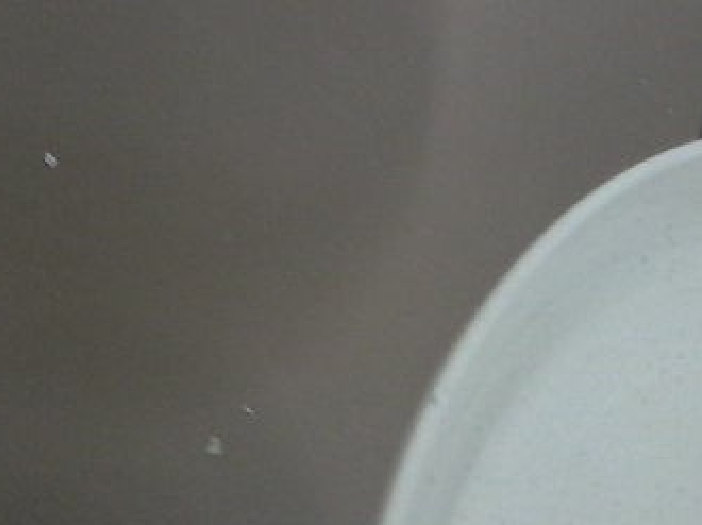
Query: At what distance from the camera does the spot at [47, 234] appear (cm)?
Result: Roughly 29 centimeters
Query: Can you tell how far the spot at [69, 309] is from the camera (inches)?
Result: Roughly 12 inches
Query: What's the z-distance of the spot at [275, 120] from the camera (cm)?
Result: Roughly 32 centimeters
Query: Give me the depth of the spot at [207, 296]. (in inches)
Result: Roughly 12 inches
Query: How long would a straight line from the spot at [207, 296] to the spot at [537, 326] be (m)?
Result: Roughly 0.15 meters
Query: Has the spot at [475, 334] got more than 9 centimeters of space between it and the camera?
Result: Yep
